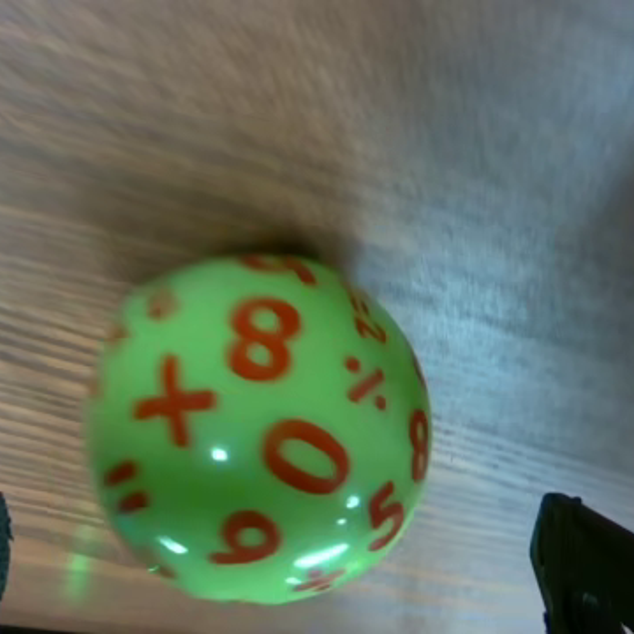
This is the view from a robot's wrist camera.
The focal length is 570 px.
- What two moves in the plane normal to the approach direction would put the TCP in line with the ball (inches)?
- left 0.0 inches, up 0.9 inches
